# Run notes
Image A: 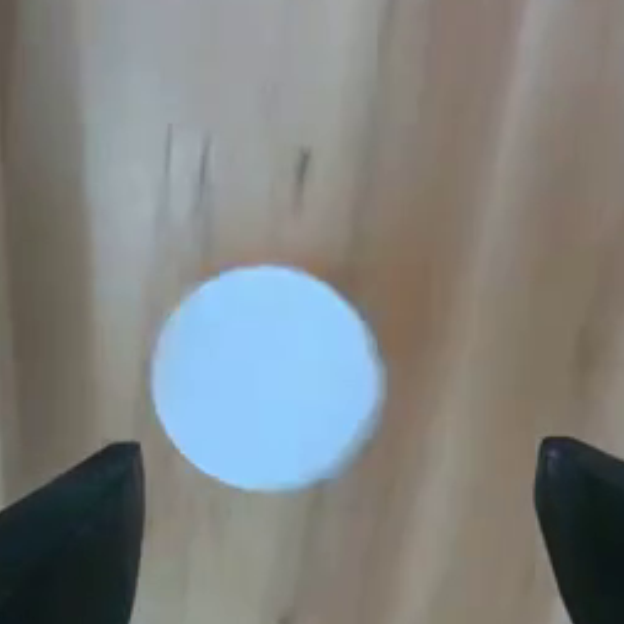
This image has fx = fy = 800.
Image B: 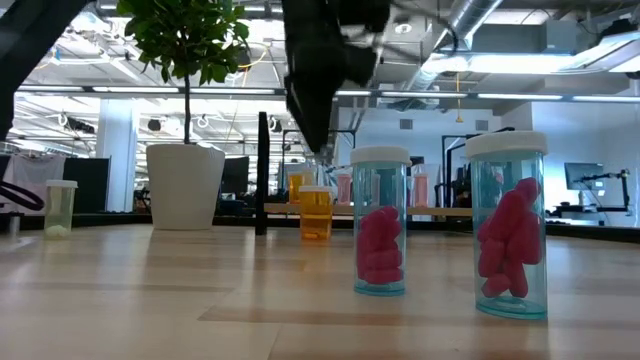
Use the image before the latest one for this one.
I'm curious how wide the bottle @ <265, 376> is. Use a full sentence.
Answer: To fit around the bottle @ <265, 376>, the fingers should spread 47 mm.
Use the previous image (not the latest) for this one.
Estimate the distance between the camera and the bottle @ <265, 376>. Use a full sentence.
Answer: From the lens, the bottle @ <265, 376> is about 158 mm away.
